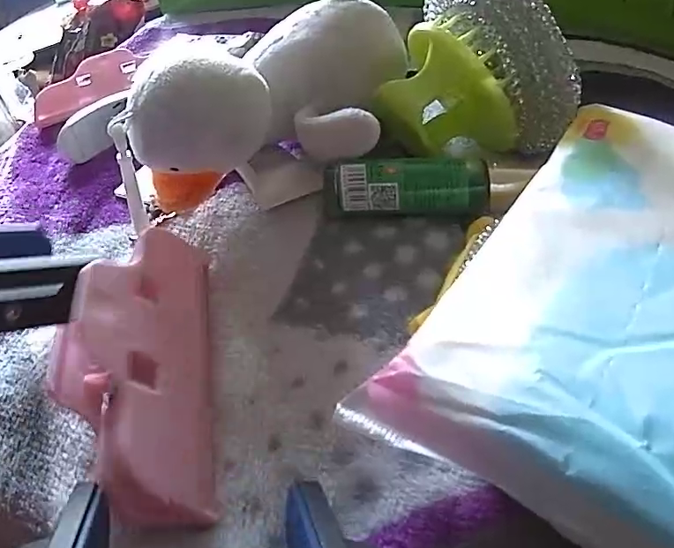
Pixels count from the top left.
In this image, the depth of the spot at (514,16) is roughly 163 mm.
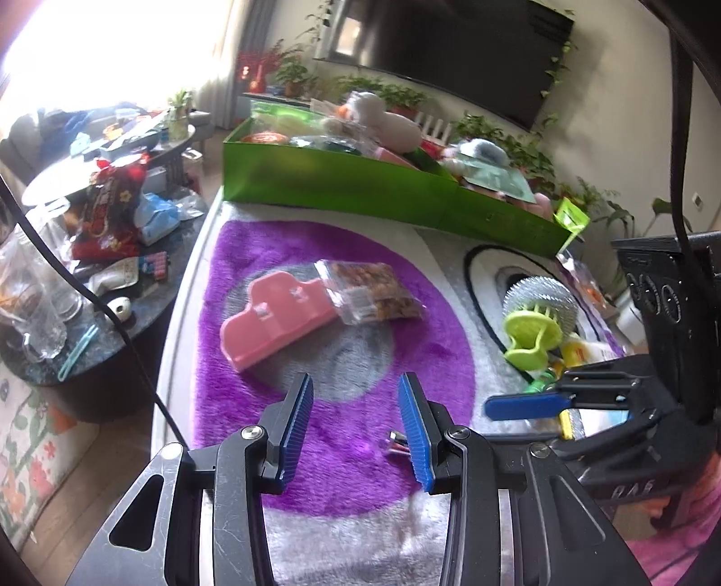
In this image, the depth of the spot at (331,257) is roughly 246 mm.
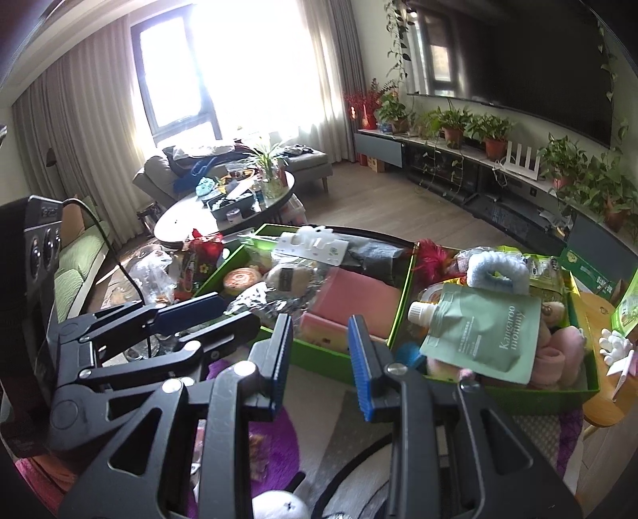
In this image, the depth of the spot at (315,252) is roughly 311 mm.
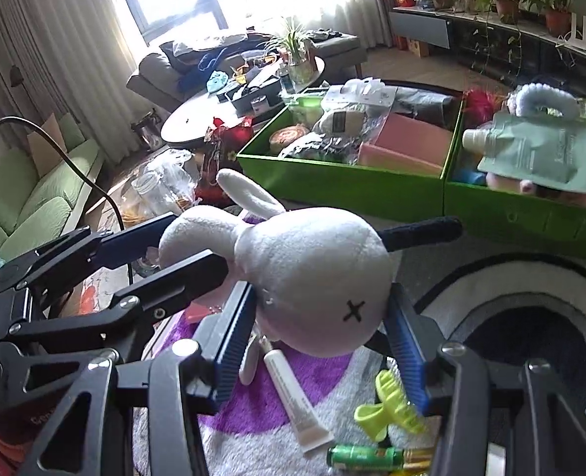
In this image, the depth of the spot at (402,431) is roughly 189 mm.
